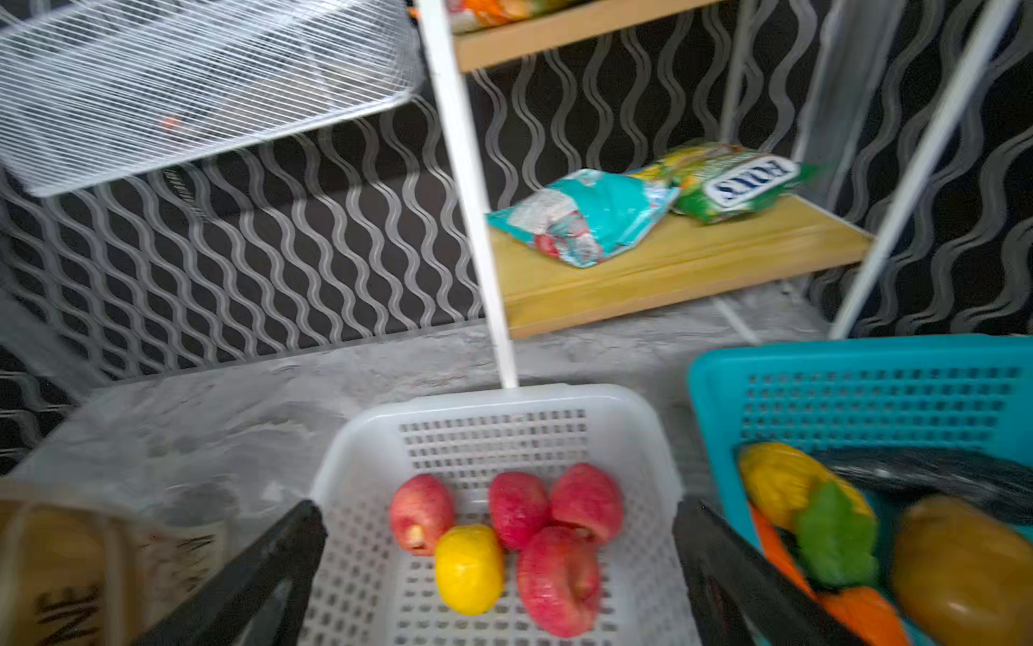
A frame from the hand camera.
Scanning the photo from top to bottom, do you reach the yellow fruit at 468,567 after the teal snack packet at 587,218?
1) no
2) yes
2

Trimming the picture strip by strip from its bottom, does the yellow fruit at 468,567 survive longer than the teal snack packet at 587,218?
1) no
2) yes
1

